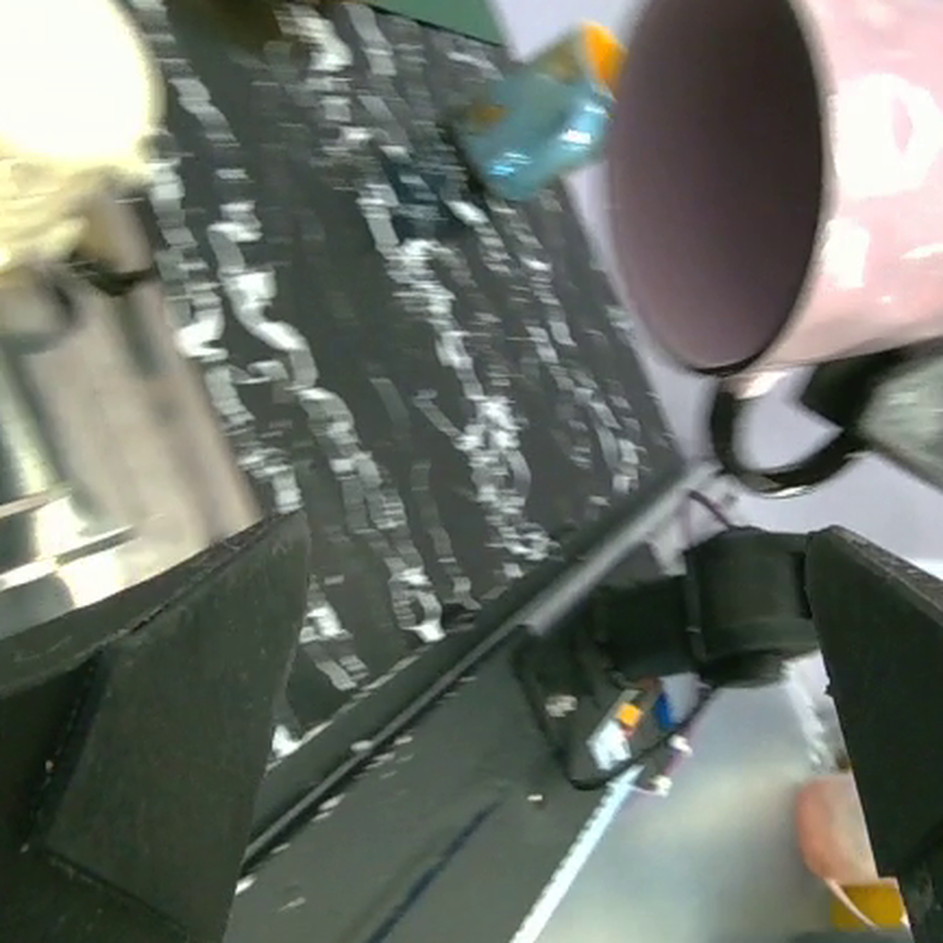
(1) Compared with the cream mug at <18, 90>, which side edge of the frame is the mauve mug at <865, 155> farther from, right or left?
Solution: Left
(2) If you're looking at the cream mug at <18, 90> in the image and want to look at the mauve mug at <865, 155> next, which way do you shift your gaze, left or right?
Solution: Right
